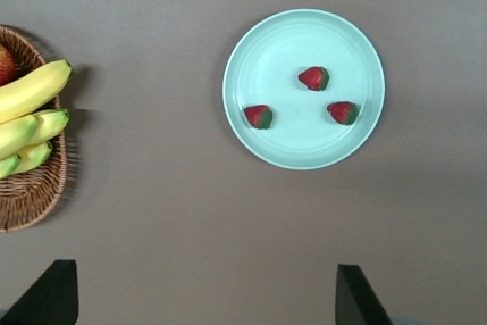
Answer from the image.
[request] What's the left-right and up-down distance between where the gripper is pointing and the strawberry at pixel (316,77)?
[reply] 4.2 in right, 3.3 in up
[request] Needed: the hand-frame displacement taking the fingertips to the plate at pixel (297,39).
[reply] 3.5 in right, 5.2 in up, 15.8 in forward
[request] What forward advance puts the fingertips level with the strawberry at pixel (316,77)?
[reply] 14.9 in
